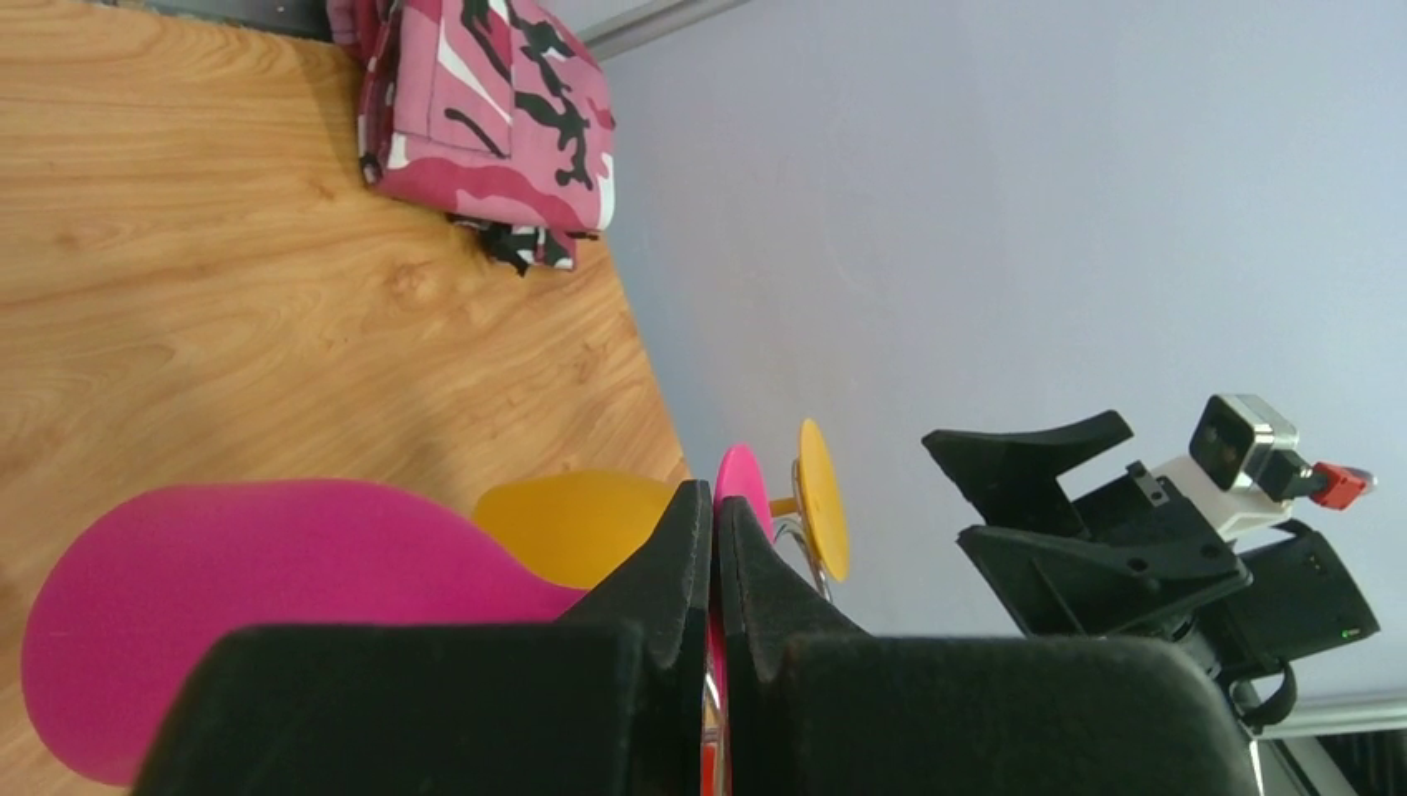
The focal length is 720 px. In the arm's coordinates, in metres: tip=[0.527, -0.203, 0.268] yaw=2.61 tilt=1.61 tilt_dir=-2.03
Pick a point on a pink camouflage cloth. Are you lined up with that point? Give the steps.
Pink camouflage cloth: pixel (485, 123)
Going straight down, the gripper lands: left of the picture
Offset right in the picture ≈ 0.015 m
Offset up in the picture ≈ 0.382 m
Picture right, in the arm's axes = (cos(yaw), sin(yaw)) = (cos(2.61), sin(2.61)) = (-0.862, 0.507)
Picture up, in the arm's axes = (-sin(yaw), cos(yaw)) = (-0.507, -0.862)
Move = offset right × picture right + offset up × picture up = 0.015 × (-0.862, 0.507) + 0.382 × (-0.507, -0.862) = (-0.207, -0.322) m
Goal = tip + move = (0.527, -0.203) + (-0.207, -0.322) = (0.320, -0.525) m
Distance to move = √((-0.207)² + (-0.322)²) = 0.383 m
Lined up (within 0.02 m)? 0.383 ≥ 0.02, so no
